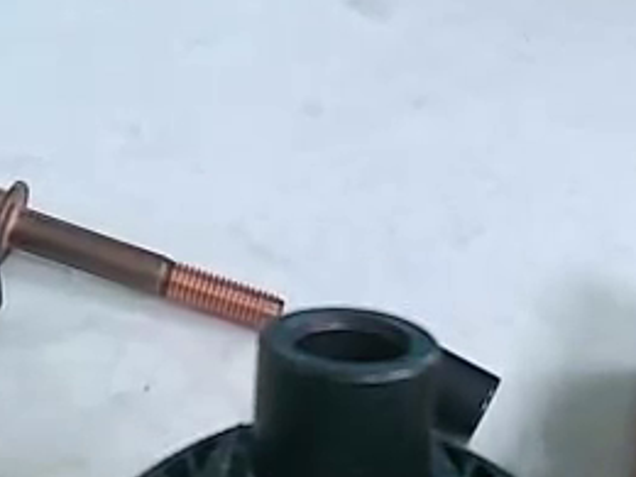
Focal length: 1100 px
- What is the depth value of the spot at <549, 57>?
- 373 mm
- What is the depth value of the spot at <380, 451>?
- 120 mm
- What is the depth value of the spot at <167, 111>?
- 314 mm
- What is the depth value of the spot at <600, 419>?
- 267 mm
